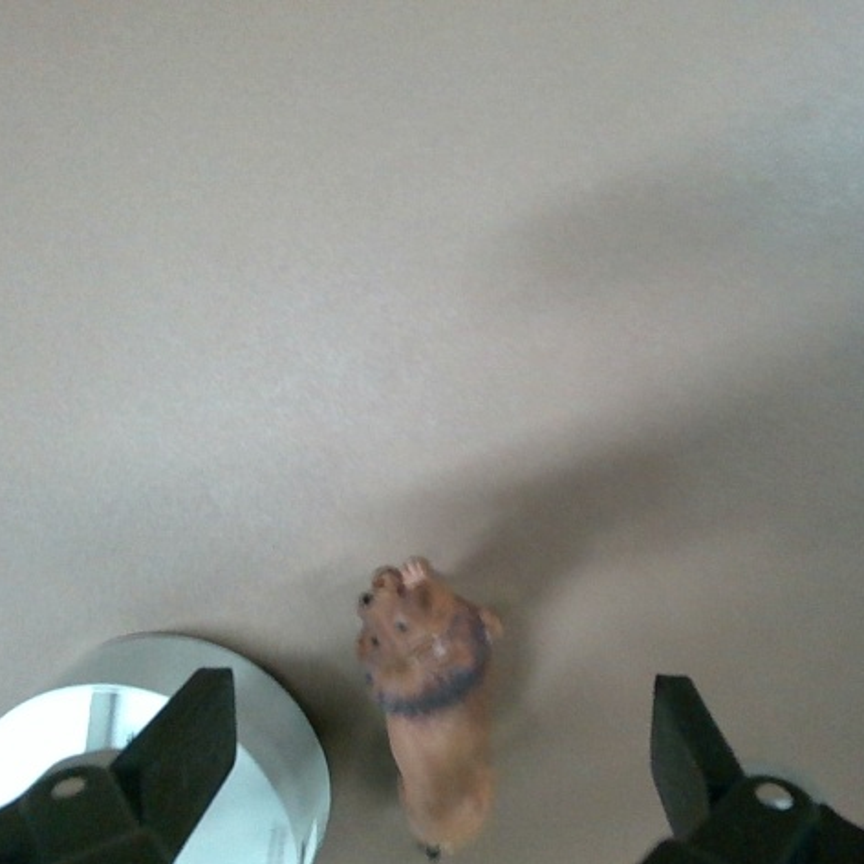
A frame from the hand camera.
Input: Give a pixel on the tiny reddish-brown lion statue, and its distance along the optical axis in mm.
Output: x=432, y=705, 182 mm
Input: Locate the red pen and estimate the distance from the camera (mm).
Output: Not visible.
